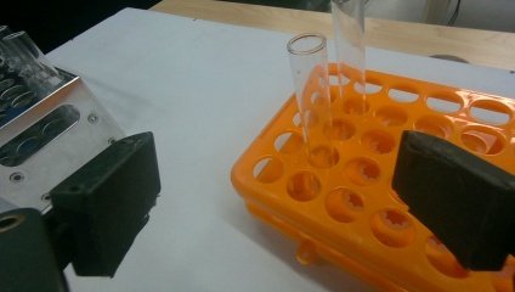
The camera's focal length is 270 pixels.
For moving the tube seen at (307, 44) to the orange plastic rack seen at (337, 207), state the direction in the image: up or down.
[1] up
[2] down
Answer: [2] down
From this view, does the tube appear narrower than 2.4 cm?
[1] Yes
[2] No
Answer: [1] Yes
